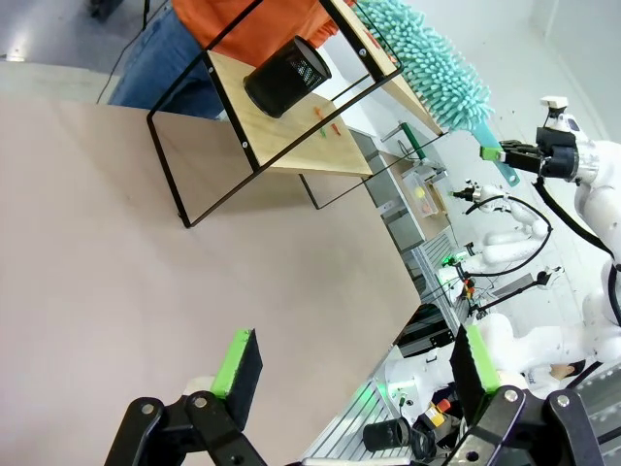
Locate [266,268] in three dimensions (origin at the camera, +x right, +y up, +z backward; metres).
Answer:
(-0.076, -0.052, -0.603)

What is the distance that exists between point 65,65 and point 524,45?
4.215 meters

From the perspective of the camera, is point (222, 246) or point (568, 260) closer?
point (222, 246)

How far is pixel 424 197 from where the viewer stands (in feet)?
7.585

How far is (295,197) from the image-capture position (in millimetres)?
796

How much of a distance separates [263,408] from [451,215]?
137.18 inches

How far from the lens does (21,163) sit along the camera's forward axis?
0.308 m

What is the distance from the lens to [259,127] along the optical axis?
0.448 meters

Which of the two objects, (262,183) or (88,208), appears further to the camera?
(262,183)

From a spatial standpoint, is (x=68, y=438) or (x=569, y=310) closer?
(x=68, y=438)

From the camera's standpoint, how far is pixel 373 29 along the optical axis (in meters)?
0.468

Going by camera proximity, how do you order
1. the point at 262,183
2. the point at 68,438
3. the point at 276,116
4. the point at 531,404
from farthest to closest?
the point at 262,183
the point at 276,116
the point at 68,438
the point at 531,404

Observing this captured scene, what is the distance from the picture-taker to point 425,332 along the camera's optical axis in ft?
6.665

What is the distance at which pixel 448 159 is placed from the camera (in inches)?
146.94

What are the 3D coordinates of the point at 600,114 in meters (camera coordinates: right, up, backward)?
(3.080, 1.319, -2.630)

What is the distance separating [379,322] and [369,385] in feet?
0.723

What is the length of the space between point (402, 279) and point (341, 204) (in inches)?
13.05

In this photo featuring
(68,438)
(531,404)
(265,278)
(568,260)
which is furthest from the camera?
(568,260)

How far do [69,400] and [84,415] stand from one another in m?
0.021

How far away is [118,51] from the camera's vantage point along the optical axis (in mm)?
1605

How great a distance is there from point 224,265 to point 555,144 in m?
0.586

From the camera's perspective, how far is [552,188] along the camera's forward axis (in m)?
3.112

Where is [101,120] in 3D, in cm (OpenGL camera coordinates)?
(-30.8, 17.3, -43.4)
